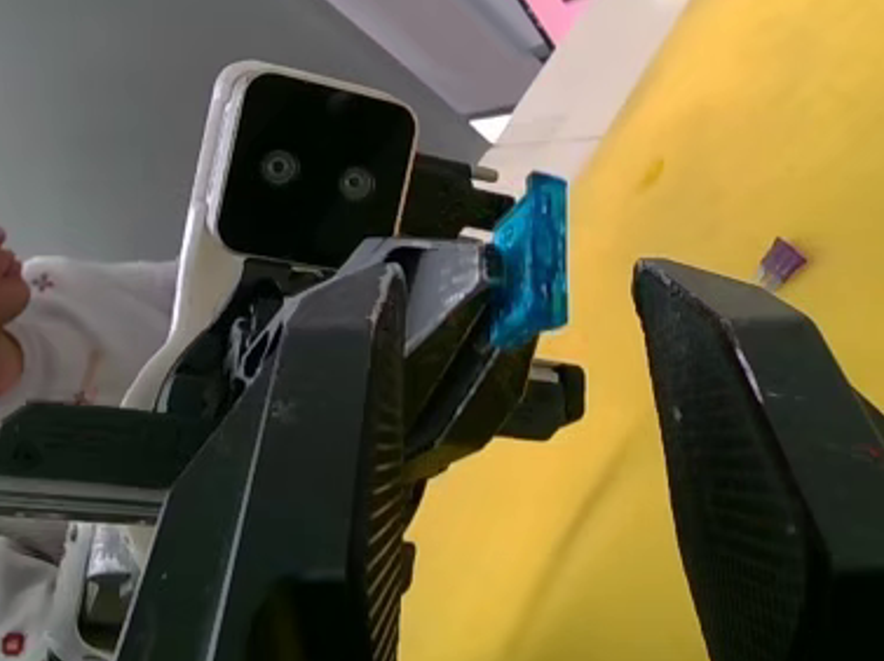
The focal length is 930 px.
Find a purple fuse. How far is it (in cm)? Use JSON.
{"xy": [779, 263], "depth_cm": 35.9}
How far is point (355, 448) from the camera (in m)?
0.065
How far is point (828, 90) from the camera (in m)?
0.420
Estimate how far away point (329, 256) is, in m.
0.216
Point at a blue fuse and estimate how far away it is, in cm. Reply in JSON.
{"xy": [528, 298], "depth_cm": 10.0}
